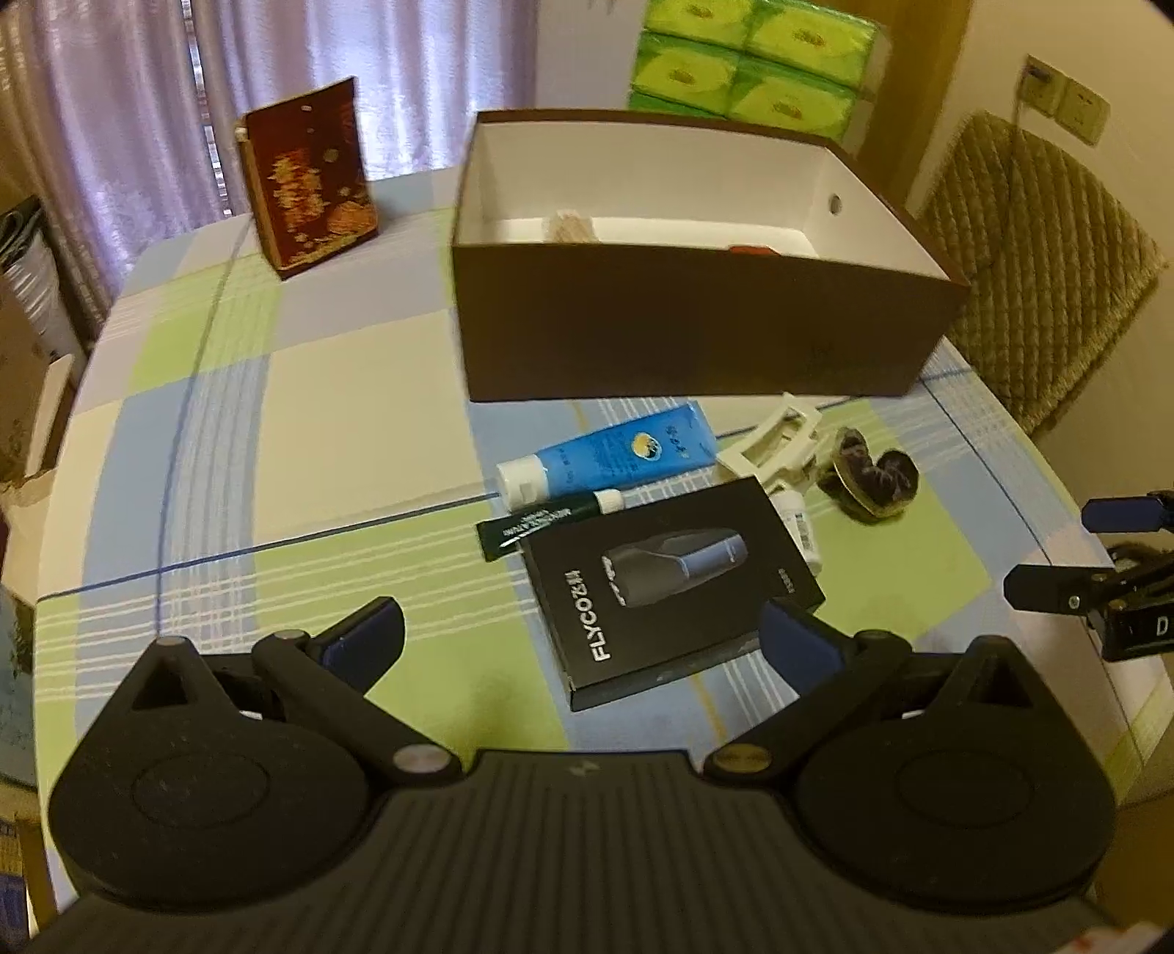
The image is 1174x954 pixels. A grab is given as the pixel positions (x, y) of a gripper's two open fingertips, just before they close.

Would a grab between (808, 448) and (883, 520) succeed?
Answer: No

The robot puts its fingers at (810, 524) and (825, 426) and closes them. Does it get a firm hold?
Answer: No

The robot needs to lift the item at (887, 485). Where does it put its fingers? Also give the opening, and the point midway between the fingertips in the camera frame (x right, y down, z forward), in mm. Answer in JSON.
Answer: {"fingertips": [[804, 471], [913, 513]], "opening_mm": 83, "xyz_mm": [178, 15, 319]}

